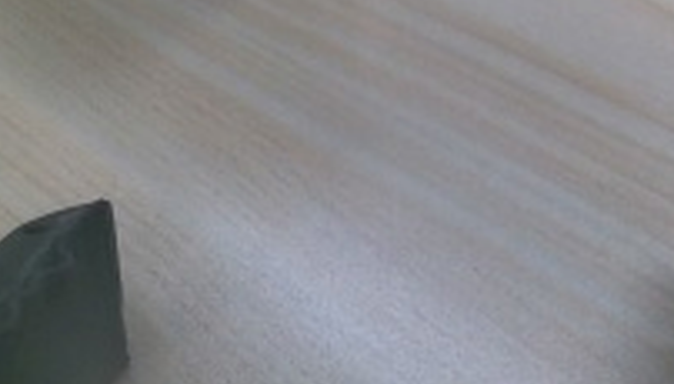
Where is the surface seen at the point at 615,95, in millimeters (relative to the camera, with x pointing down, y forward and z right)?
(-17, 128, 50)

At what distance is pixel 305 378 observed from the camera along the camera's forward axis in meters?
0.10

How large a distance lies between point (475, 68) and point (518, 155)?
0.063 feet

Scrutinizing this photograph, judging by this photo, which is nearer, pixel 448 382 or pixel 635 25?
pixel 448 382

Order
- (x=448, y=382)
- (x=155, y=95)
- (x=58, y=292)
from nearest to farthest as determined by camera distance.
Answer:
(x=58, y=292)
(x=448, y=382)
(x=155, y=95)

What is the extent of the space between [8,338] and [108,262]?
24 millimetres

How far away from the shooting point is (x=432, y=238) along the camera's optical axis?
0.377 feet

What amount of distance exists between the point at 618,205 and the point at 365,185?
0.136 ft

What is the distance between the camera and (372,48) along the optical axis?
134mm

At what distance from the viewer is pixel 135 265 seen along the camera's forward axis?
0.11m

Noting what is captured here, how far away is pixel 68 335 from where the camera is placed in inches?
3.06

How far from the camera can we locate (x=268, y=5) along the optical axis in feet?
0.46

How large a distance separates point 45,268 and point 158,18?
0.246ft

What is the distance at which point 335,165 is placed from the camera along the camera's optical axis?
0.12m

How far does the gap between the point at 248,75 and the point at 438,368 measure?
2.42 inches

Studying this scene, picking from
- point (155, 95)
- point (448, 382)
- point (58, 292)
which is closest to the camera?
point (58, 292)

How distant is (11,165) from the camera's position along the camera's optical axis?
0.12m

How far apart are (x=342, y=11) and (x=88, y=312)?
7.8cm

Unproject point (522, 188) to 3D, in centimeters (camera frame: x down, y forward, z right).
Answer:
(-0.1, 11.9, 3.1)

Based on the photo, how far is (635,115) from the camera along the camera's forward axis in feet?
0.41

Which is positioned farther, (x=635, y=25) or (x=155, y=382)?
(x=635, y=25)

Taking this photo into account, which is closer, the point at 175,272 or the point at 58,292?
the point at 58,292

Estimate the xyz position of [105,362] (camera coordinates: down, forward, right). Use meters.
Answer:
(0.022, 0.094, -0.030)
